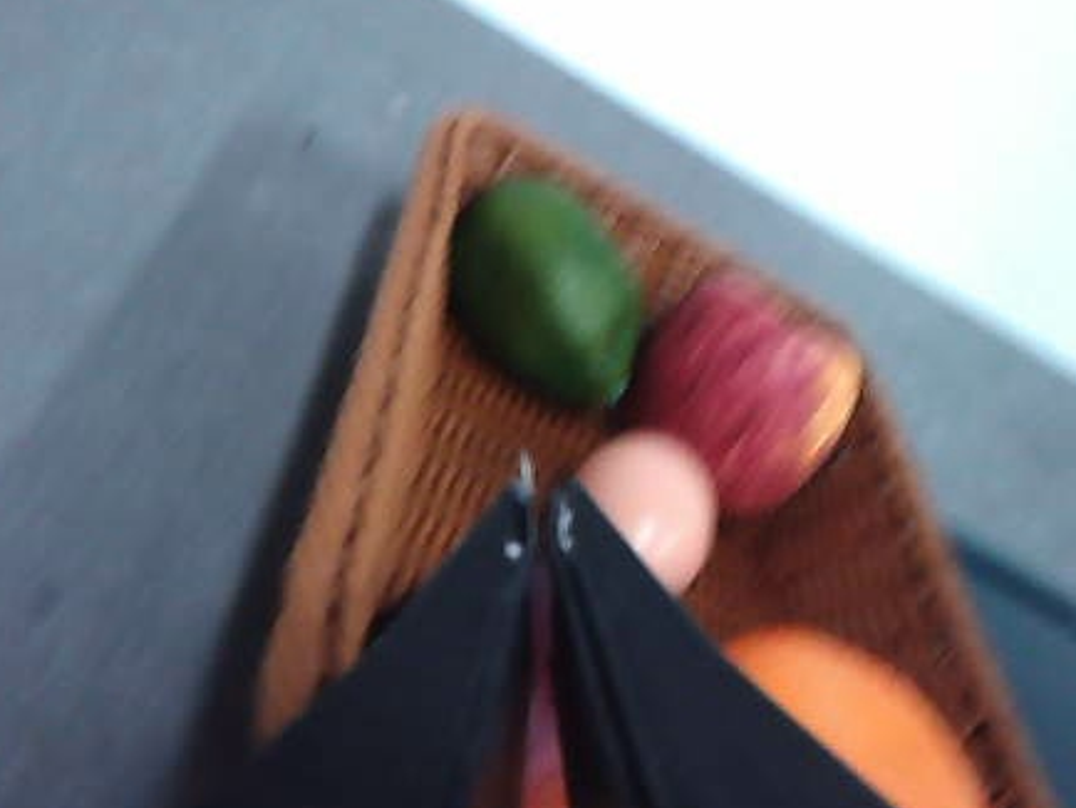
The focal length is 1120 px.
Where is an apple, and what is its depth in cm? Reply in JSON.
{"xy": [749, 390], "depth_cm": 35.8}
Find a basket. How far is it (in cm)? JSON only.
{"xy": [378, 477], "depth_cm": 22.9}
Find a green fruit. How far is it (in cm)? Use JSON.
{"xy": [544, 288], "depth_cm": 36.4}
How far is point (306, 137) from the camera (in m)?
0.464
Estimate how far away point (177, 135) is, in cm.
41.2
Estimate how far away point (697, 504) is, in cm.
32.2
